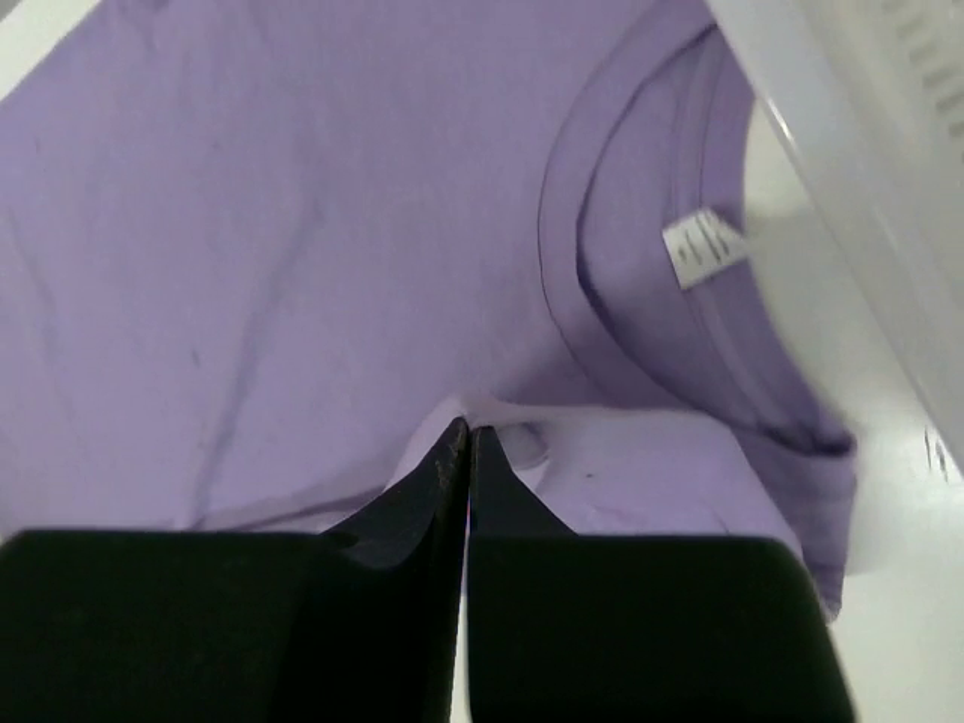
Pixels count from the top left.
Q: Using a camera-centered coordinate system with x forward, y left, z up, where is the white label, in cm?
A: (23.9, -8.4, 4.6)
